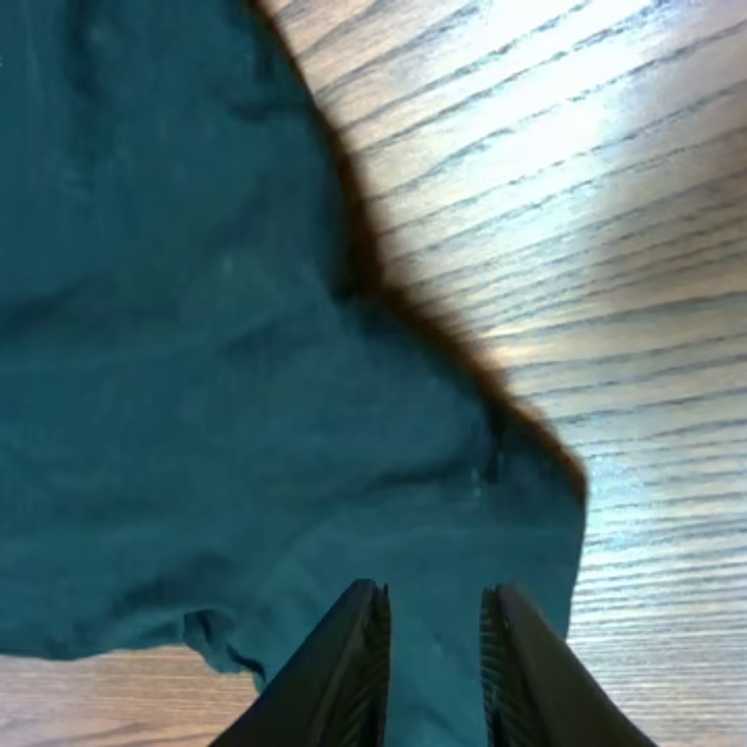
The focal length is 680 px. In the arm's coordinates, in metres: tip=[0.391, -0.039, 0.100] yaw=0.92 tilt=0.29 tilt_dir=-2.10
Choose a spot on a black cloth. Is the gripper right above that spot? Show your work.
Black cloth: pixel (121, 434)
Going straight down, the gripper lands at: (544, 332)
Offset right in the image ~ -0.156 m
Offset up in the image ~ -0.064 m
Image right, in the arm's axes = (cos(yaw), sin(yaw)) = (cos(0.92), sin(0.92)) = (0.606, 0.796)
Image up, in the arm's axes = (-sin(yaw), cos(yaw)) = (-0.796, 0.606)
Move = offset right * image right + offset up * image up = -0.156 * (0.606, 0.796) + (-0.064) * (-0.796, 0.606) = (-0.044, -0.163) m
Goal = tip + move = (0.391, -0.039) + (-0.044, -0.163) = (0.347, -0.202) m
Length of the move = sqrt((-0.044)**2 + (-0.163)**2) = 0.169 m
Lined up (within 0.02 m)? 0.169 >= 0.02, so no
